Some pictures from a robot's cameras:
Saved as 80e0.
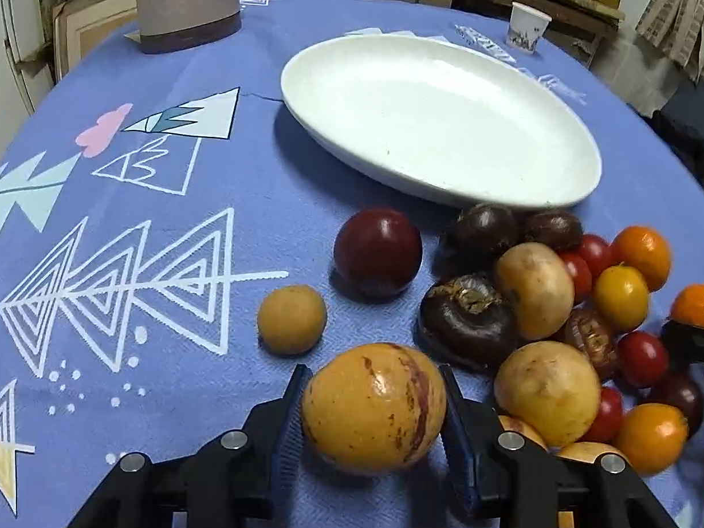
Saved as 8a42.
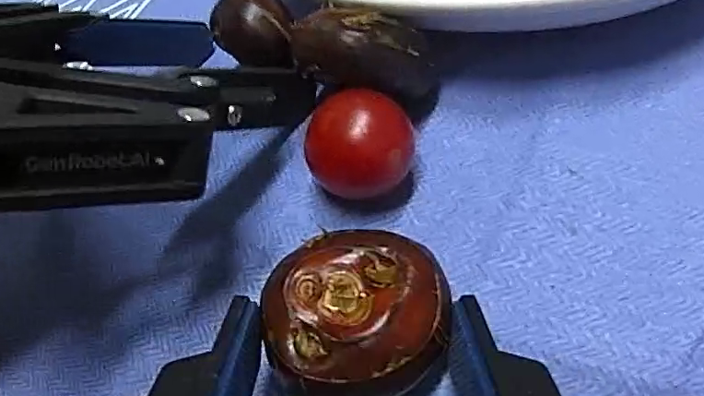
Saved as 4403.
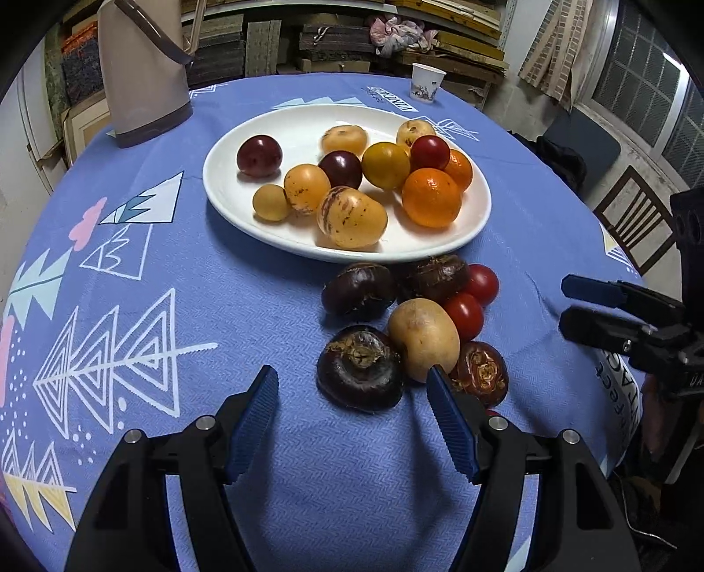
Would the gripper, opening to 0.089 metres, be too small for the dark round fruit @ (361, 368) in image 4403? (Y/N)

N

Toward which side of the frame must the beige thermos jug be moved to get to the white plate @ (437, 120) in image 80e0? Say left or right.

right

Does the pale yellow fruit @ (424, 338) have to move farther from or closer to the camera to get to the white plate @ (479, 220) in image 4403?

farther

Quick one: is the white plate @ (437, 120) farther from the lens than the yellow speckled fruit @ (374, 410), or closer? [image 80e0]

farther

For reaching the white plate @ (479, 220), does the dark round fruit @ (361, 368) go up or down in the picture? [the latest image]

up

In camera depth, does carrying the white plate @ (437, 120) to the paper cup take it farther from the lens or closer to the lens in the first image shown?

farther

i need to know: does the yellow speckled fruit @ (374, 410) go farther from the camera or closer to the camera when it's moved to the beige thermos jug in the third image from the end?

farther

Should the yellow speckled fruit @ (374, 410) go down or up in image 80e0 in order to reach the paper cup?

up

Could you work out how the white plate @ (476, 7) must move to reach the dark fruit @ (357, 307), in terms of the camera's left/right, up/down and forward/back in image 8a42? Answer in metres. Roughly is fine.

left: 0.03 metres / down: 0.07 metres / back: 0.04 metres

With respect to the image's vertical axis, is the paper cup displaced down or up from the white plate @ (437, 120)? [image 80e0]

up

